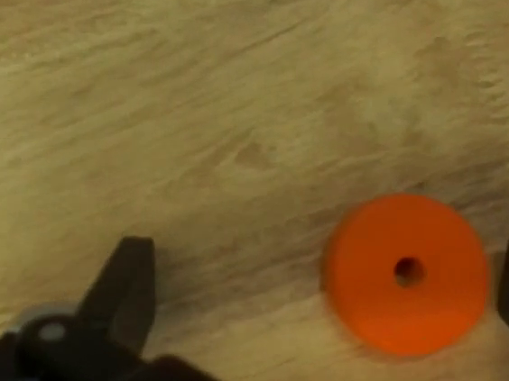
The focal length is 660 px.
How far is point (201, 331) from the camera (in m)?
0.156
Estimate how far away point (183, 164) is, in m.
0.160
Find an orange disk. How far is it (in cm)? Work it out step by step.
Pixel: (405, 260)
Opposite edges: (370, 201), (443, 347)
Span in pixels = sqrt((443 - 370)**2 + (347 - 201)**2) = 163 px
Physical span ~ 3.7 cm
Distance = focal length * physical span / span in pixels = 660 * 3.7 / 163 = 15.0 cm
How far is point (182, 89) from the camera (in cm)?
16.1
